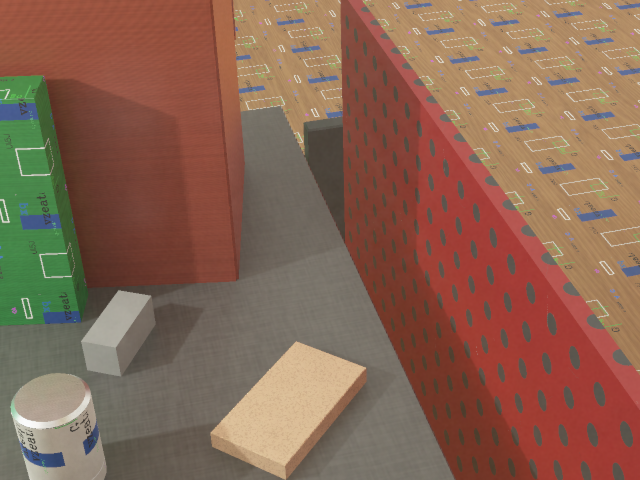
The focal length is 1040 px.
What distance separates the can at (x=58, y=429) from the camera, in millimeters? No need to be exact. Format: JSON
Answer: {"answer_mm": 951}
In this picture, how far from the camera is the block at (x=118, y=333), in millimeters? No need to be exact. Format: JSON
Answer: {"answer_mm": 1153}
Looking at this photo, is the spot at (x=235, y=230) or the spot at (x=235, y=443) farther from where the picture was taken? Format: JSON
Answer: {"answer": "spot at (x=235, y=230)"}
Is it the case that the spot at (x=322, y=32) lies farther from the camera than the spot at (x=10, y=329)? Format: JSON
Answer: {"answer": true}
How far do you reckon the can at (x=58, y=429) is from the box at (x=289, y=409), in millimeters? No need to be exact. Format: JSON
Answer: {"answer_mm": 243}
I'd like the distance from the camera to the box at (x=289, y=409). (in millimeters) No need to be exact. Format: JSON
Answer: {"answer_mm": 1077}
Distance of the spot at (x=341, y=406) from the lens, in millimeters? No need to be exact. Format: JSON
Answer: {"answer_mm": 1096}
